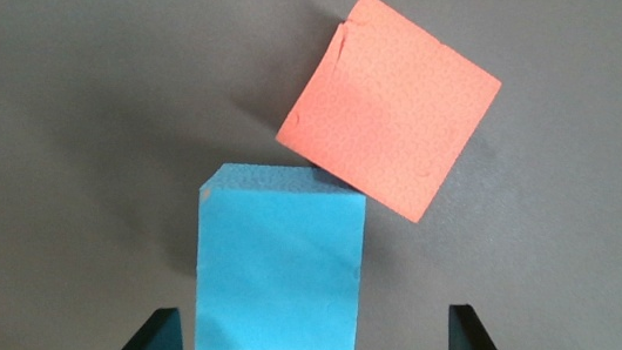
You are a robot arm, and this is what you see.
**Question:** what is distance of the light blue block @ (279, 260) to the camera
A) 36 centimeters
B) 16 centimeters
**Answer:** B

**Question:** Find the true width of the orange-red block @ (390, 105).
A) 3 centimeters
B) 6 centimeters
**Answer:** B

